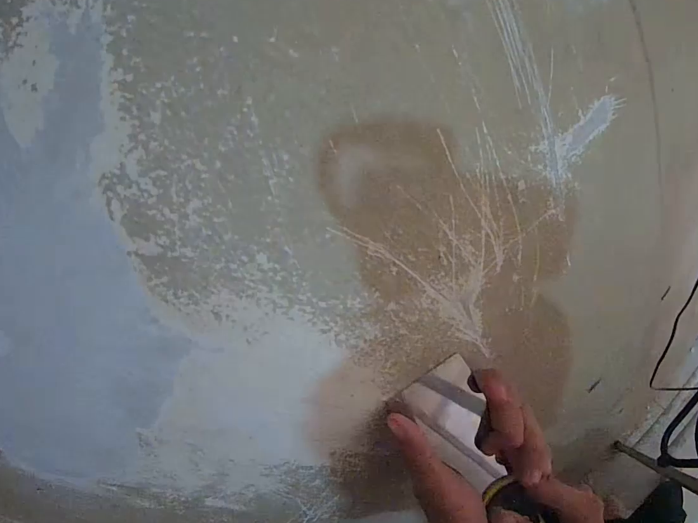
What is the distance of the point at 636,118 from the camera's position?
0.185 m

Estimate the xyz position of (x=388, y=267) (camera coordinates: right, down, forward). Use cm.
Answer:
(1.6, 0.2, 15.8)

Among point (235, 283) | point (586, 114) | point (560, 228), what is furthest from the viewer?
point (560, 228)

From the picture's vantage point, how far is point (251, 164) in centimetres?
11.3

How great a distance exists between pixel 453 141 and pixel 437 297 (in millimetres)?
75

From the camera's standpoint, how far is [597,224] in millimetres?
223

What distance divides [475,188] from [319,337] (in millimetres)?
91

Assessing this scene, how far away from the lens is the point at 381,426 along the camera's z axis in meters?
0.221

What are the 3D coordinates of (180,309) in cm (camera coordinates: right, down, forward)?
(-5.9, 1.7, 12.7)

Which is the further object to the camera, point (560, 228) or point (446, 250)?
point (560, 228)

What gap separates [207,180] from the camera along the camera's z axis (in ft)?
0.359

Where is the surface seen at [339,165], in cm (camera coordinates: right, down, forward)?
(-0.4, -3.1, 12.6)

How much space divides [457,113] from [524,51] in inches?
1.66

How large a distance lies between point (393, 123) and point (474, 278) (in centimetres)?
9.6

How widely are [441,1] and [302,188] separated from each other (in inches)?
3.11

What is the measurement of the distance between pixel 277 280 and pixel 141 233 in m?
0.051

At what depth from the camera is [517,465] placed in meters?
0.196

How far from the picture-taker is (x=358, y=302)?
0.528 ft

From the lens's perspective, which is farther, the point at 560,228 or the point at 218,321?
the point at 560,228

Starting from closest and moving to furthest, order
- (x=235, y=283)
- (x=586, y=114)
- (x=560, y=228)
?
(x=235, y=283)
(x=586, y=114)
(x=560, y=228)

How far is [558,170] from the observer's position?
6.84 inches

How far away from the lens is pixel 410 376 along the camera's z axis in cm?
20.5
